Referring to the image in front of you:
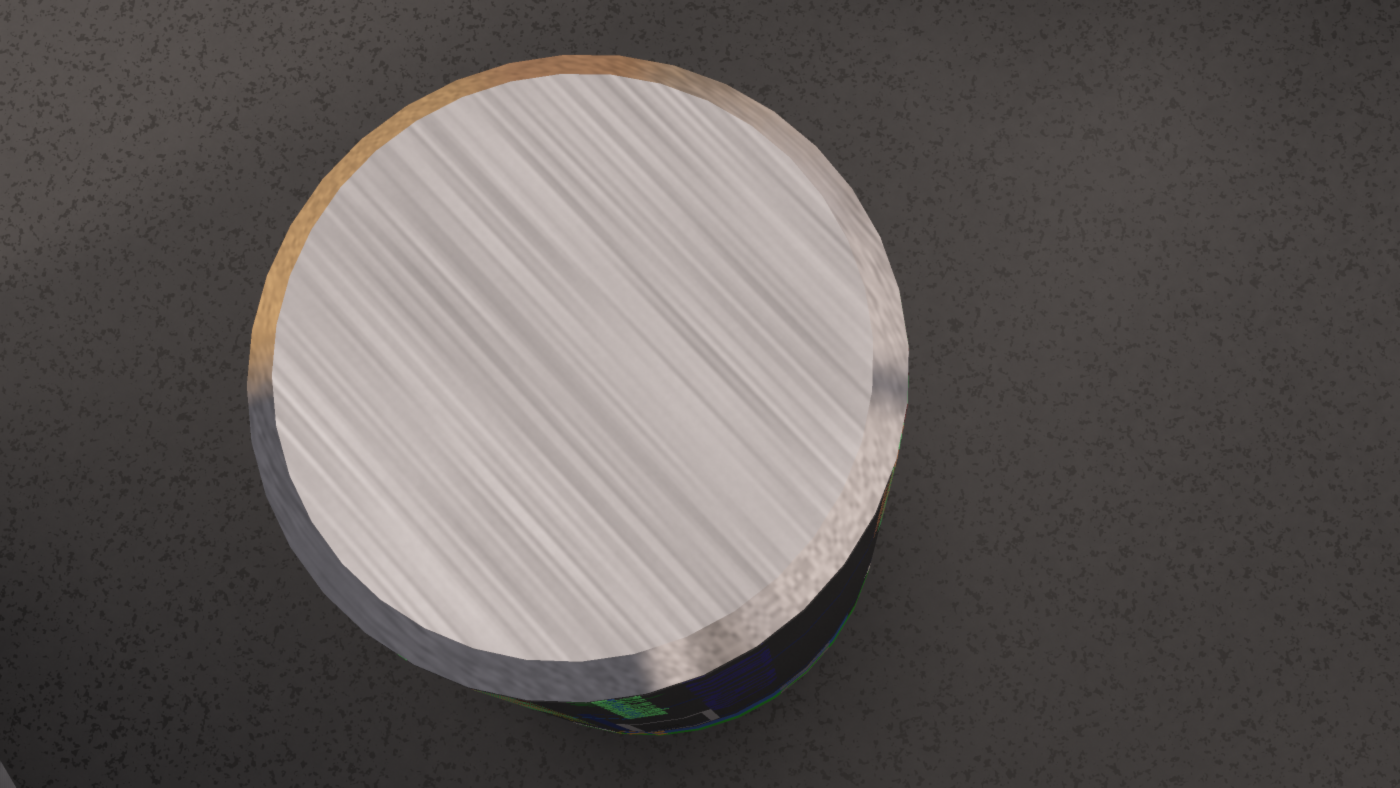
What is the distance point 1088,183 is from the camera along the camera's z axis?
31.4 cm

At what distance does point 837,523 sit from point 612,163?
4.7 centimetres

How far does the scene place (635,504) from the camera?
195 mm

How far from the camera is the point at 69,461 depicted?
0.314 m

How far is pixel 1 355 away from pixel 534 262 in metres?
0.157

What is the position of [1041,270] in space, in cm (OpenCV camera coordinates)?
(5.8, -2.1, 31.1)

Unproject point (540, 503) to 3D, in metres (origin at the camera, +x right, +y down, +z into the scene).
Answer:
(-0.017, 0.012, 0.196)

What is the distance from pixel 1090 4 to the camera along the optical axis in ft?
1.054

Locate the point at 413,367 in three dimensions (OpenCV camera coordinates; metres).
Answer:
(-0.031, -0.003, 0.200)

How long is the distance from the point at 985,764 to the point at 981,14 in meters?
0.130

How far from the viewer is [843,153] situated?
0.318 meters

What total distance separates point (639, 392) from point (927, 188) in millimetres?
131

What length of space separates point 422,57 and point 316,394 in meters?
0.141

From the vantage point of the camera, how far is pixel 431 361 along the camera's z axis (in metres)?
0.200

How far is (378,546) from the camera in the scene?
19.6cm

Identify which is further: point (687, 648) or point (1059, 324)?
point (1059, 324)

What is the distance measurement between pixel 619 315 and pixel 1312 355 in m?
0.154

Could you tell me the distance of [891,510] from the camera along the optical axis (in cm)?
30.4

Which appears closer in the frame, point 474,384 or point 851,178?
point 474,384

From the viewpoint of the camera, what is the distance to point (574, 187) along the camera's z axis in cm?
20.3
